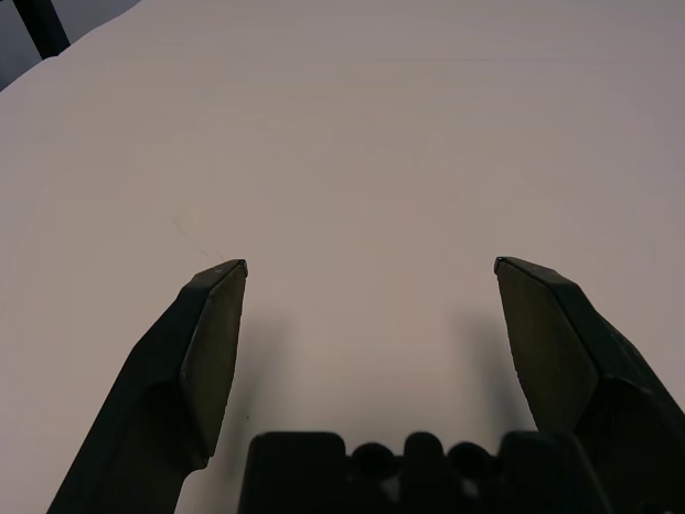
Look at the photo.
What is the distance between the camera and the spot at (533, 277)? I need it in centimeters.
10.2
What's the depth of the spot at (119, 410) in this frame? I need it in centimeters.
6.6
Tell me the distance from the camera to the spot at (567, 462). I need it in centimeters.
5.7
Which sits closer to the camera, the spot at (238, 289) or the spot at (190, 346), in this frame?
spot at (190, 346)
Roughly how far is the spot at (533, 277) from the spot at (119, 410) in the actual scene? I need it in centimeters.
8.9
